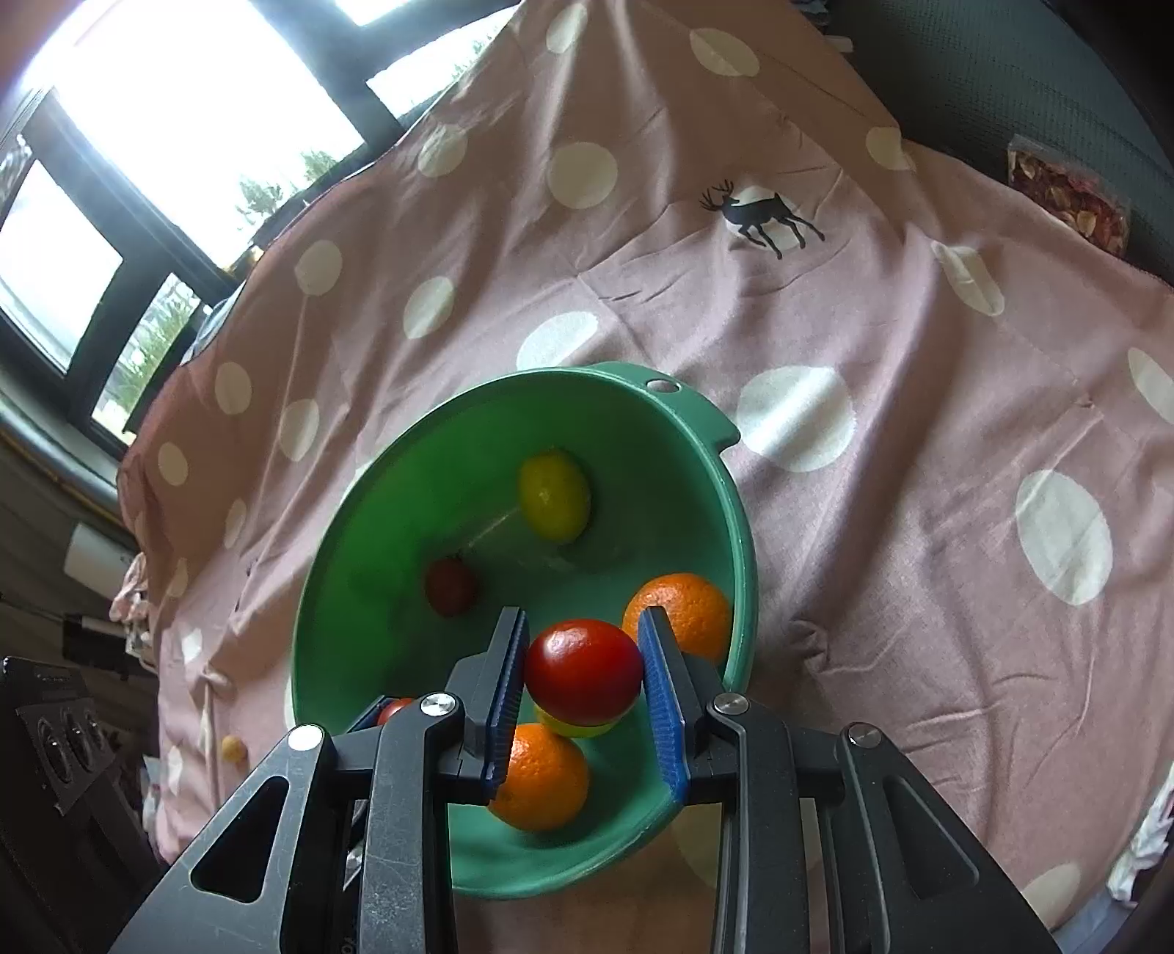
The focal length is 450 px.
greater camera distance (the green fruit at (x=552, y=485), the wrinkled polka-dot cloth) = wrinkled polka-dot cloth
the green fruit at (x=552, y=485) width (real) (cm) = 3.5
